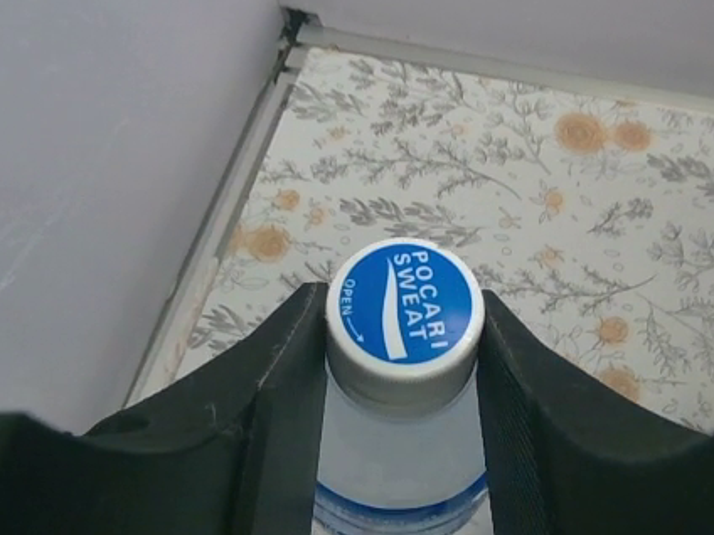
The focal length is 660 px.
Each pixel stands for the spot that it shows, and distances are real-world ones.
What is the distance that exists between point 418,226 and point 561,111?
0.509ft

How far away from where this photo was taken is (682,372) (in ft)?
1.381

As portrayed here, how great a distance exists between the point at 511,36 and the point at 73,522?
55.2 centimetres

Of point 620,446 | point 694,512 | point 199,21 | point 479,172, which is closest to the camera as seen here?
point 694,512

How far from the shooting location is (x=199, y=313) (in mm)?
473

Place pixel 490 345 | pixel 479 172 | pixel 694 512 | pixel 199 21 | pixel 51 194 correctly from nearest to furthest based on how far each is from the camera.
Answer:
pixel 694 512 → pixel 490 345 → pixel 51 194 → pixel 199 21 → pixel 479 172

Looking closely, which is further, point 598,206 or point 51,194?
point 598,206

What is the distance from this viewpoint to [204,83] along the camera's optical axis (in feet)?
1.612

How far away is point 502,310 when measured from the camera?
0.412 ft

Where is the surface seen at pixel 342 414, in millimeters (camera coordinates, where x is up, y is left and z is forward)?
(-30, 3, 141)

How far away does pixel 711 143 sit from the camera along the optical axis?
0.489 metres

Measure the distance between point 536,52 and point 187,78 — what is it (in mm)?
284

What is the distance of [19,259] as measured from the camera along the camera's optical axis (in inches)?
13.70

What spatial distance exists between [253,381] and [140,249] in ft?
1.293

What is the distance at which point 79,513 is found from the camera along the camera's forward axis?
0.150 feet

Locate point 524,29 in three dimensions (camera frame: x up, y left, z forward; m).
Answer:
(0.196, -0.138, 0.523)

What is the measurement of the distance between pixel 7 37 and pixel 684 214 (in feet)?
1.431

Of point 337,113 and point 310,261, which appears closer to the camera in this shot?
point 310,261

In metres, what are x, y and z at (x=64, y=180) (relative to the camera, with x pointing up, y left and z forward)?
(0.048, 0.158, 0.366)

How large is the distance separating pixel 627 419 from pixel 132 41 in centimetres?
38.8

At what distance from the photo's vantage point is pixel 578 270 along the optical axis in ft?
1.500

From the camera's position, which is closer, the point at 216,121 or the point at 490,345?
the point at 490,345

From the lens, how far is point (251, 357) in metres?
0.102
